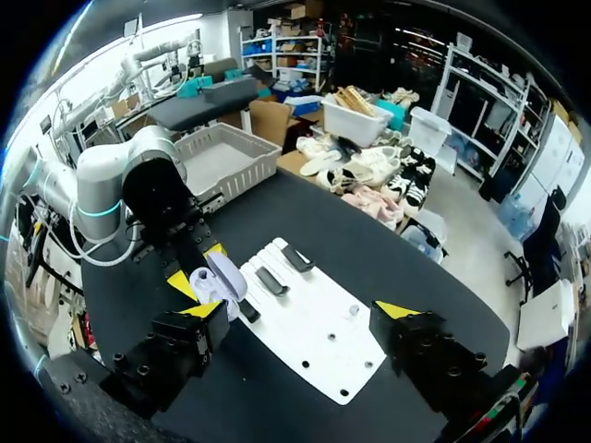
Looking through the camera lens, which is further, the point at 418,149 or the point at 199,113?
the point at 199,113

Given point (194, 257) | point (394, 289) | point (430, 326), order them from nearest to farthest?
point (430, 326)
point (194, 257)
point (394, 289)

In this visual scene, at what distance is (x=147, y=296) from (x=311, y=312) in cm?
33.5

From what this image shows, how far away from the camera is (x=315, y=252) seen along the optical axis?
14.75 inches

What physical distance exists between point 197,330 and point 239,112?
5.275 ft

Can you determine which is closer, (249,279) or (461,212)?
(249,279)

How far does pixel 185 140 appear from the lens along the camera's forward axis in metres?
0.528

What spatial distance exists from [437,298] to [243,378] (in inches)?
15.43

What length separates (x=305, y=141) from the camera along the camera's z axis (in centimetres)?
98.3

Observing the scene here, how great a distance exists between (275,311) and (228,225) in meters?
0.216

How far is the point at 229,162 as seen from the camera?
1.823 ft

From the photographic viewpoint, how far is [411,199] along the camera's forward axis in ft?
2.439

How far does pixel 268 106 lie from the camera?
1.362 meters

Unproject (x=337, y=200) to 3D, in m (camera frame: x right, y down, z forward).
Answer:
(0.092, -0.075, 0.463)

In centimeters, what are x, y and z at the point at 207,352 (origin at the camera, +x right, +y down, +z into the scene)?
(-4.4, 5.7, 7.2)

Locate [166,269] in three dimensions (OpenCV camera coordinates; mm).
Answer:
(-131, 37, 158)

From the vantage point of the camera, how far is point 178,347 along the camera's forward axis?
5.4cm

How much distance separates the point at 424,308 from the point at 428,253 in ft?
2.980

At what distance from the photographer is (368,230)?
1.346 ft

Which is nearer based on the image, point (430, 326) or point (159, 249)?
point (430, 326)

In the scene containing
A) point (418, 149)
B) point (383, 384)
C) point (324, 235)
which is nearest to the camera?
point (383, 384)

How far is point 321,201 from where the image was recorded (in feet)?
1.503

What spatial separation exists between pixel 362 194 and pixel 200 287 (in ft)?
2.394
